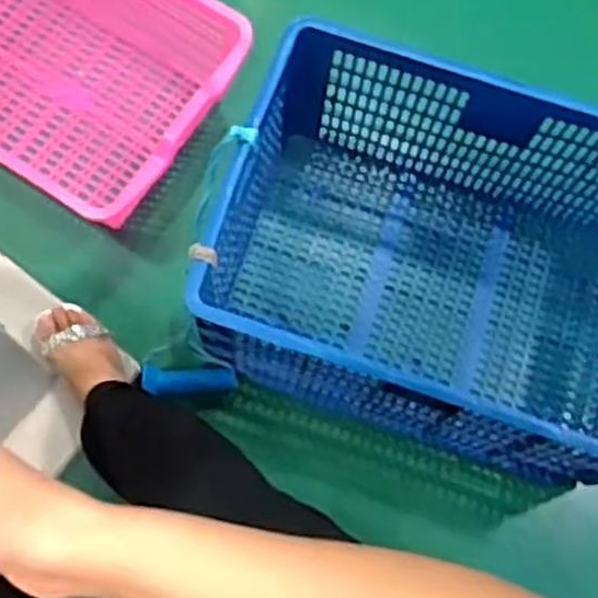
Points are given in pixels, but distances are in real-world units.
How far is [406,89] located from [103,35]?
1.640 feet

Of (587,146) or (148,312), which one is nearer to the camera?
(587,146)

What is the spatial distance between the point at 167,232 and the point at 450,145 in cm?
42.4

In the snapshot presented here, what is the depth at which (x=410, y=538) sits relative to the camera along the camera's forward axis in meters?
1.184

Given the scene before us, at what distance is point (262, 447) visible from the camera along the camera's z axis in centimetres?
117.9

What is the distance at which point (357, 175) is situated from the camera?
4.086 feet

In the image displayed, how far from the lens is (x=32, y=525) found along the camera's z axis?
1.226 feet

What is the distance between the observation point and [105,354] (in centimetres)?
108.5

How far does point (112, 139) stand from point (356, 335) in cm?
46.2

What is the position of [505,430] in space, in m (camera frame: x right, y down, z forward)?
(0.241, 0.153, 1.002)

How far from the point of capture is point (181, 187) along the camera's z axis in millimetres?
1217

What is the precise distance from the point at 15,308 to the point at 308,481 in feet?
1.543

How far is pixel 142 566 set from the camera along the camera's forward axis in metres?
0.382

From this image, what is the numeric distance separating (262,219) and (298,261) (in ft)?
0.263

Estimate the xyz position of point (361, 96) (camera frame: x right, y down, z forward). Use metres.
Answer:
(0.085, -0.276, 1.133)

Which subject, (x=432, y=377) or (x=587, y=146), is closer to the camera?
(x=587, y=146)

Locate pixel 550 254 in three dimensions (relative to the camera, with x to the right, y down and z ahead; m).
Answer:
(0.360, -0.065, 1.217)

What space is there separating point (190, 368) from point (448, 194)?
0.454 meters

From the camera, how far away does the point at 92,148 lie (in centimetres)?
122.7

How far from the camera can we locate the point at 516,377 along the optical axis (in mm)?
1191
